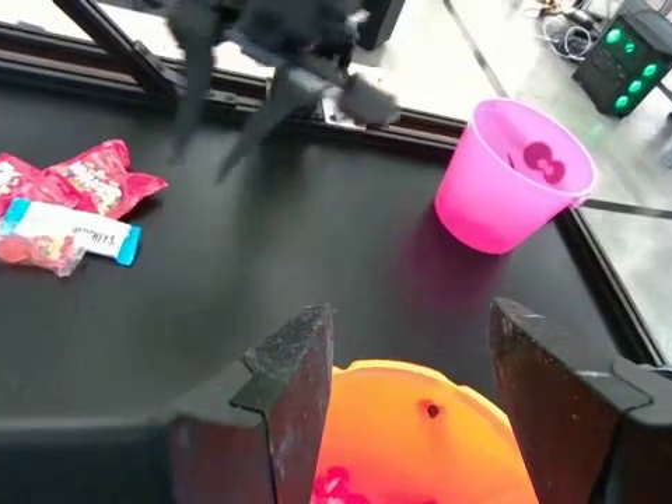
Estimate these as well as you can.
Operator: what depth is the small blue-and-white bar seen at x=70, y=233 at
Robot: The depth is 357 mm.
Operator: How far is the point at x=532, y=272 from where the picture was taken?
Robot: I'd estimate 506 mm.
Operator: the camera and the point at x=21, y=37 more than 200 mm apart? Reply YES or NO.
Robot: YES.
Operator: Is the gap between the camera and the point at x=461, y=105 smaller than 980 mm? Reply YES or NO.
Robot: NO.
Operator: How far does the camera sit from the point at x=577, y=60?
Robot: Depth: 3356 mm.
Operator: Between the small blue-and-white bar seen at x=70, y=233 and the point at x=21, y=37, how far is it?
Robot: Roughly 255 mm in a straight line.
